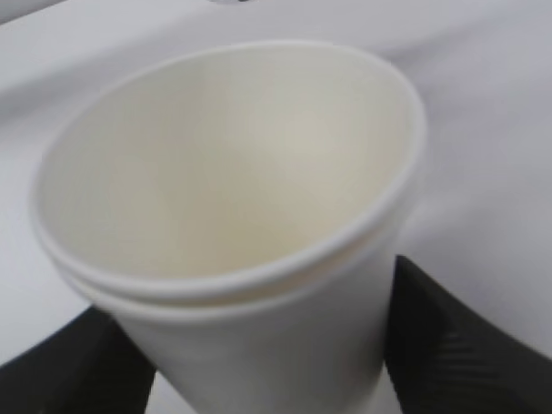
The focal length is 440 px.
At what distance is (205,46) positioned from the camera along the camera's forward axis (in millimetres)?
386

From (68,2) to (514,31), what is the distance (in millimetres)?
559

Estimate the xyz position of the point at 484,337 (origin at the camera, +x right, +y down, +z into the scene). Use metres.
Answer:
(0.037, 0.023, 0.080)

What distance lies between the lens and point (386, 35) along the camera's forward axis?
321 millimetres

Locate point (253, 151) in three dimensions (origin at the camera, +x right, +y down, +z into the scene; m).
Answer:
(-0.006, -0.015, 0.124)

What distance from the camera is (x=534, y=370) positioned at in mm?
71

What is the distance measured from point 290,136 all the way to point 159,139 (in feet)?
0.112

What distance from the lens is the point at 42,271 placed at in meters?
0.237

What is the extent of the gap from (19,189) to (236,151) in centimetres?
23.6

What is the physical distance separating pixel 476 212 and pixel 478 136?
2.06 inches

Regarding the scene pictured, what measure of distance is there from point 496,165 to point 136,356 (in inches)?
7.19

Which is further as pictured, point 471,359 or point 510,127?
point 510,127

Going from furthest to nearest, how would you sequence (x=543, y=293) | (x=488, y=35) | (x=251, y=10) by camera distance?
(x=251, y=10), (x=488, y=35), (x=543, y=293)

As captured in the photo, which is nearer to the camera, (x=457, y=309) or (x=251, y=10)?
(x=457, y=309)

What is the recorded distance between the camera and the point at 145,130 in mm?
112

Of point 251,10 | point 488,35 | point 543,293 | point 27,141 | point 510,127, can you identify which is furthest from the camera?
point 251,10

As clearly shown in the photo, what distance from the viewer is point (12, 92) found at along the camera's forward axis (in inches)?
16.61

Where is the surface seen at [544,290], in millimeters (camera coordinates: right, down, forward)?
(97, 30, 164)

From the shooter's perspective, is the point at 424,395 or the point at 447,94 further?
the point at 447,94

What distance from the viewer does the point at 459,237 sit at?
0.189m

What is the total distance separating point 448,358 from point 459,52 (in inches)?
9.84

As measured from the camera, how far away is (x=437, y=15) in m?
0.323

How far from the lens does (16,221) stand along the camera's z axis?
0.899 ft
